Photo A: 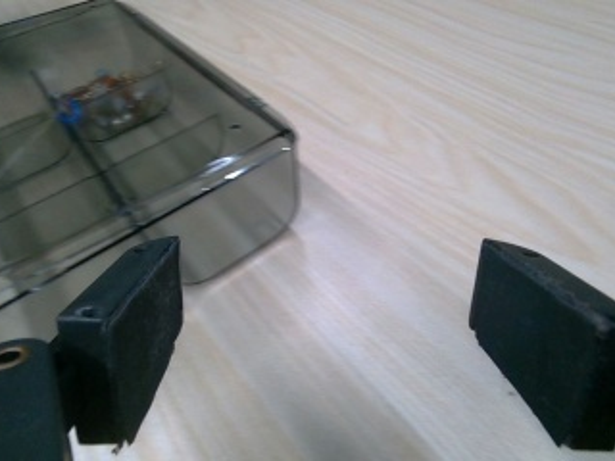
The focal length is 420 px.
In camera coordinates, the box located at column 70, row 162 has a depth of 22.0 cm.
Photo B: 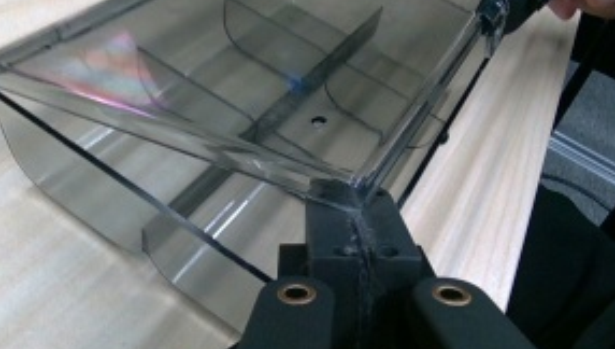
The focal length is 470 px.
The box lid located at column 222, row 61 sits 22.9 cm from the camera.
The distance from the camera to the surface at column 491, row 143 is 24.8 cm.
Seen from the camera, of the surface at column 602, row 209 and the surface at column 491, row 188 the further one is the surface at column 602, row 209.
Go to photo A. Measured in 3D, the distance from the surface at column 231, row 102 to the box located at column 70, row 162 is 11.4 cm.
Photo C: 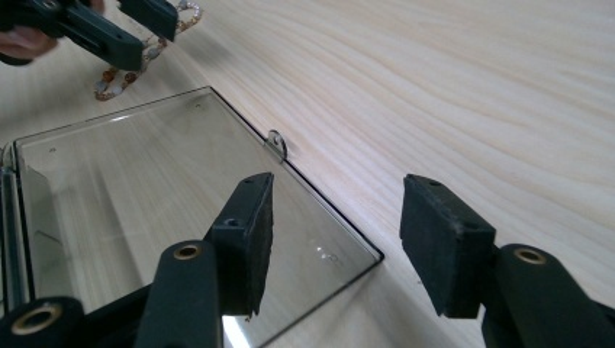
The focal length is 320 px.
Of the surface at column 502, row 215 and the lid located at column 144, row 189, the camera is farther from the lid located at column 144, row 189.
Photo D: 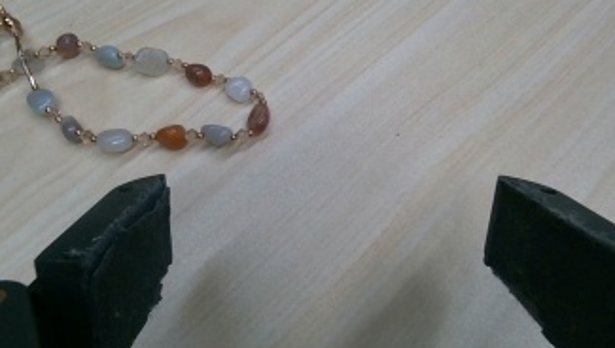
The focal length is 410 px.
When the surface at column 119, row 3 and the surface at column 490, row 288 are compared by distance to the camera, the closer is the surface at column 490, row 288.
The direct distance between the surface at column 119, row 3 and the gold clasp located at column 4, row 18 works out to 4.4 cm.
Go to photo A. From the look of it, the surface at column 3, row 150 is 22.9 cm from the camera.
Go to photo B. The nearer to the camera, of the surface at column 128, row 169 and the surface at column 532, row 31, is the surface at column 128, row 169.
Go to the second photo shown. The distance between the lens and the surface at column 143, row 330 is 14.8 cm.
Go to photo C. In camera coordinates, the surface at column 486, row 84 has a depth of 18.5 cm.
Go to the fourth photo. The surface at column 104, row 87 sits 14.5 cm from the camera.
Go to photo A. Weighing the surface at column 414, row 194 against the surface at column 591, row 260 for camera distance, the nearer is the surface at column 591, row 260.
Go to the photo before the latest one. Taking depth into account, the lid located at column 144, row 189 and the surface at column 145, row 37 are 20.4 cm apart.
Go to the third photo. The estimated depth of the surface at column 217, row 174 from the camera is 19.1 cm.
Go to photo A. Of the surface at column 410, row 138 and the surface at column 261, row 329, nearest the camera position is the surface at column 261, row 329.
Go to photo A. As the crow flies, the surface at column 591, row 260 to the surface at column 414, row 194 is 7.2 cm.
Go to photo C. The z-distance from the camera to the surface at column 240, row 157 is 19.5 cm.
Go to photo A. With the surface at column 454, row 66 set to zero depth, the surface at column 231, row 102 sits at -9.4 cm.
